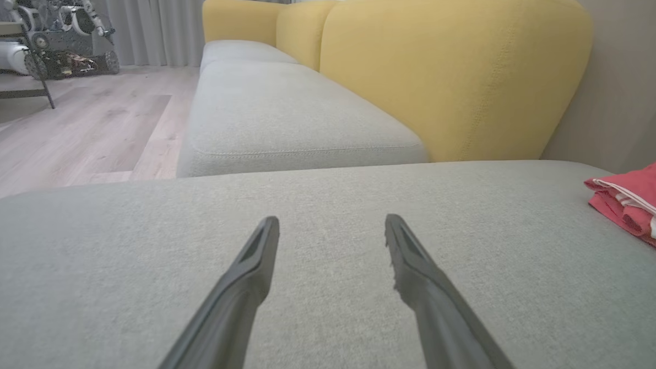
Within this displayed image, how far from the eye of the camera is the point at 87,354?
0.481 ft

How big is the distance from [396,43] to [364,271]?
0.812 m

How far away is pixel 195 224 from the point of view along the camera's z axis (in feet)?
0.836

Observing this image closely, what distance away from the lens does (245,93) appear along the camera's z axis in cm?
75.4

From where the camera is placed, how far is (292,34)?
76.83 inches

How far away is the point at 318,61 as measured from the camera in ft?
5.002

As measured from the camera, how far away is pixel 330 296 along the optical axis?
0.632ft

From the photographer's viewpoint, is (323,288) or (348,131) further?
(348,131)

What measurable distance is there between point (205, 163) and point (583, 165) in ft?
2.566

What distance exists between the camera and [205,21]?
93.96 inches

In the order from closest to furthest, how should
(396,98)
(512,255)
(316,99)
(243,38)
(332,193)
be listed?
(512,255) < (332,193) < (316,99) < (396,98) < (243,38)

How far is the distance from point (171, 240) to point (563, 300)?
333mm

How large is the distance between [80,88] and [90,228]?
251.0cm

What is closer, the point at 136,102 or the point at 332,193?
the point at 332,193

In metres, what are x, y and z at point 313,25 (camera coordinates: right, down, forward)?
(-0.082, -0.876, 1.517)

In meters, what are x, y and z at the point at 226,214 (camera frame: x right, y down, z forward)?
(-0.103, 0.031, 0.272)

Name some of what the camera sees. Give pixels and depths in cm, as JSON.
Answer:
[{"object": "floor", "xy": [87, 134], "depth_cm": 131.2}, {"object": "backrest", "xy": [451, 73], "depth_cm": 63.7}]

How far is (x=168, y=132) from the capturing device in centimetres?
139.8
